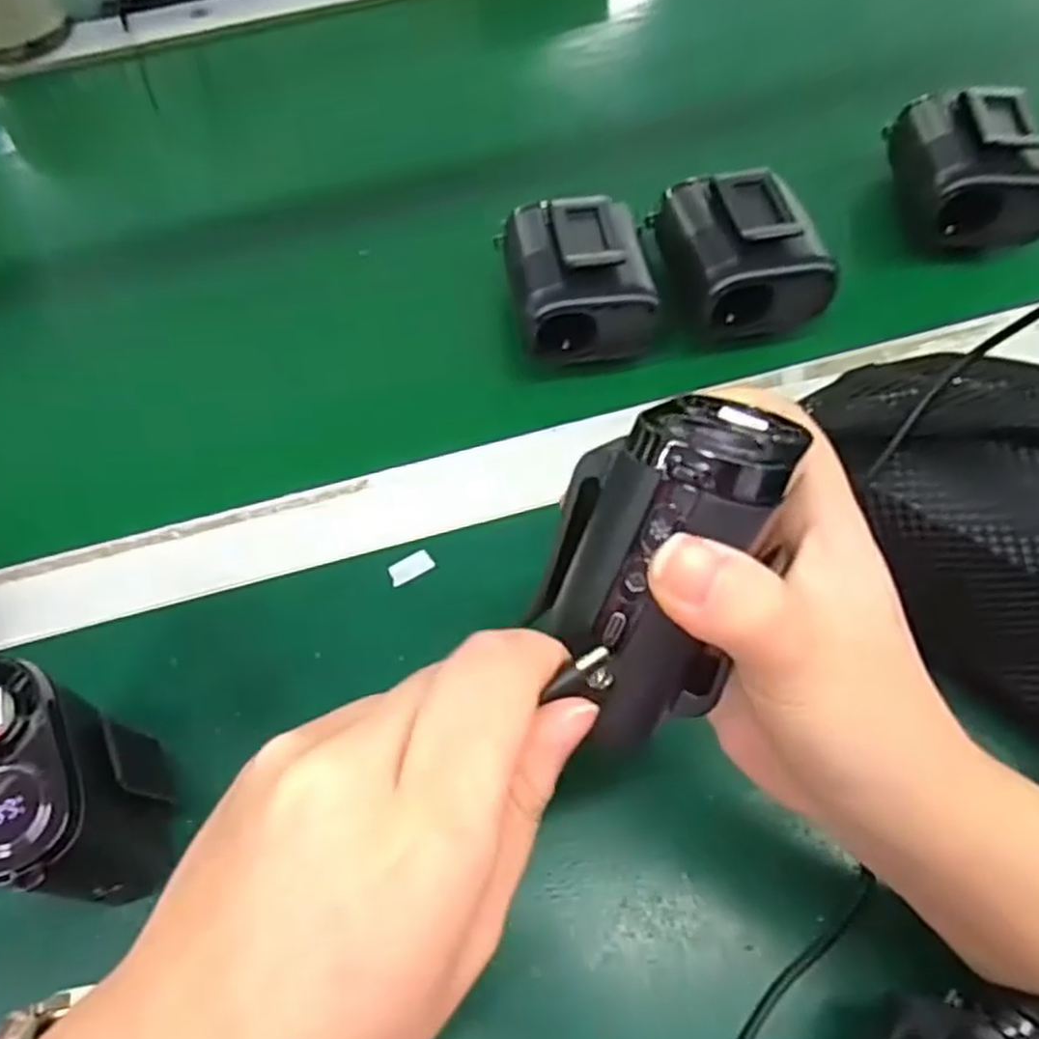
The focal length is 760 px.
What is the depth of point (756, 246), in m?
0.35
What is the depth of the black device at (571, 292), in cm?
37.6
